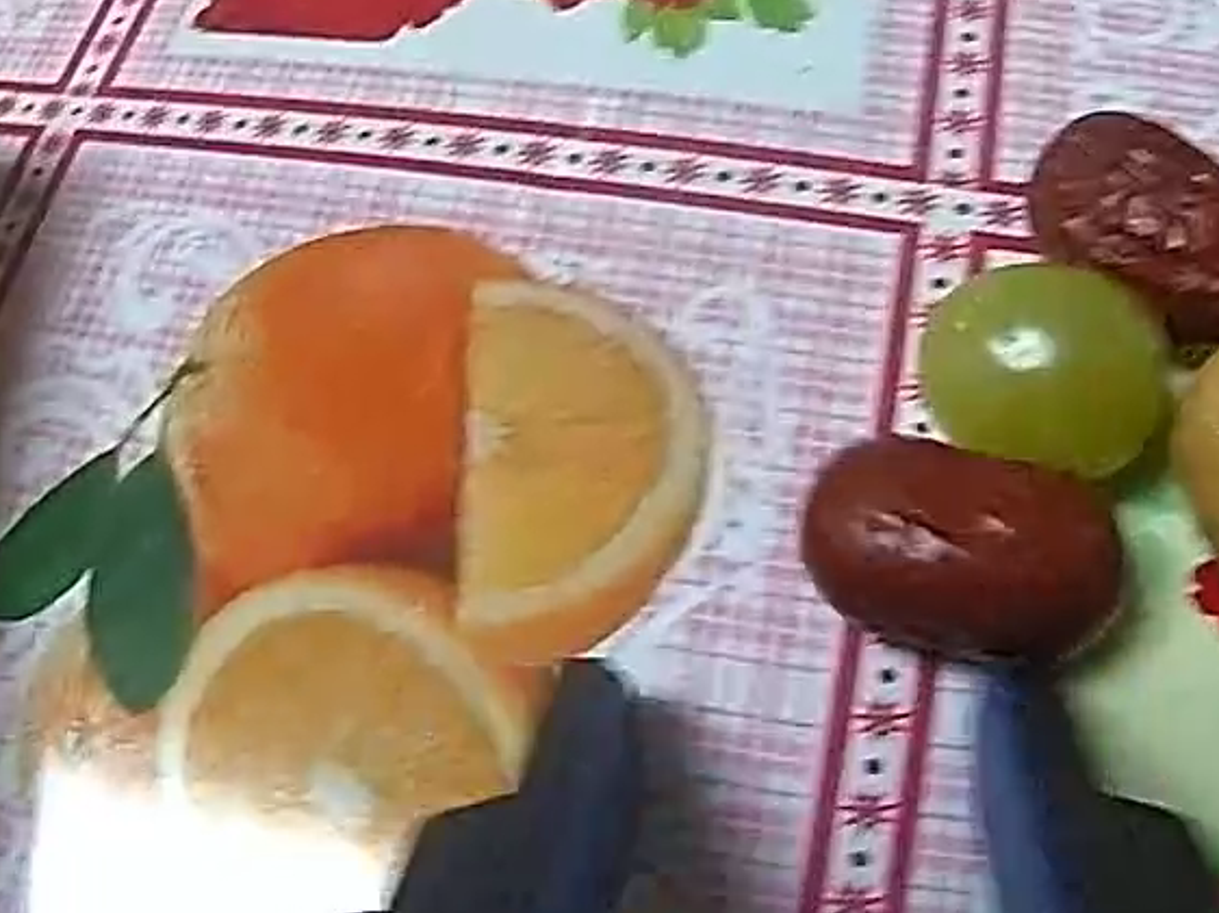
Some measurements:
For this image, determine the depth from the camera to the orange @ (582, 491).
about 0.140 meters
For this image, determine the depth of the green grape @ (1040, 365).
about 0.129 meters
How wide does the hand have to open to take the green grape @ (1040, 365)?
about 0.025 meters
